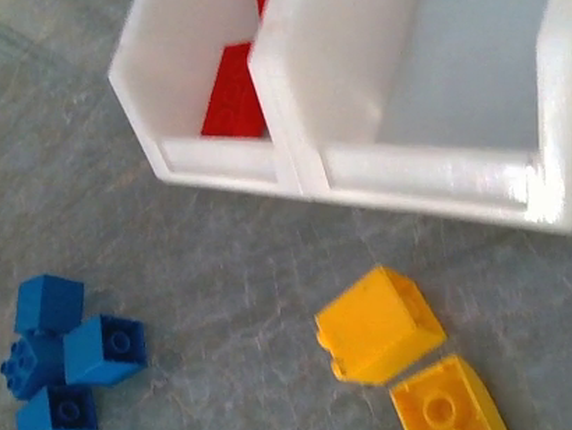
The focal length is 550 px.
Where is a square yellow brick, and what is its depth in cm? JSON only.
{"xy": [381, 324], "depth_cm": 21.9}
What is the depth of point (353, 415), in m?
0.253
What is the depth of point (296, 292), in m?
0.289
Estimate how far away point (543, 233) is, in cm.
22.3
